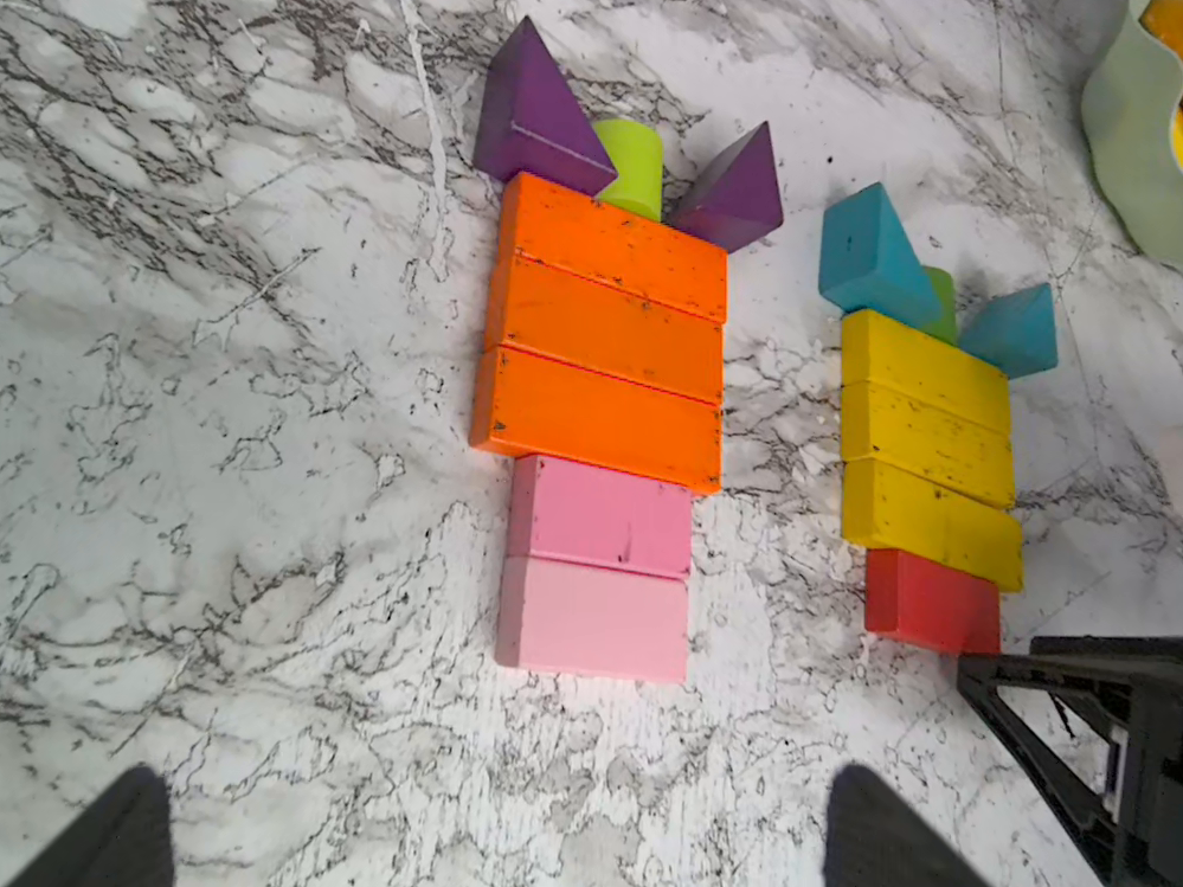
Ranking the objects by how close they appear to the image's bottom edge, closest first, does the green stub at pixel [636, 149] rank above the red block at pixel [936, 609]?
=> no
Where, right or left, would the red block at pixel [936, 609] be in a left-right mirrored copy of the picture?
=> left
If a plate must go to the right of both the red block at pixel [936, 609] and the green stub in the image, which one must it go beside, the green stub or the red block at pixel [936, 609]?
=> the red block
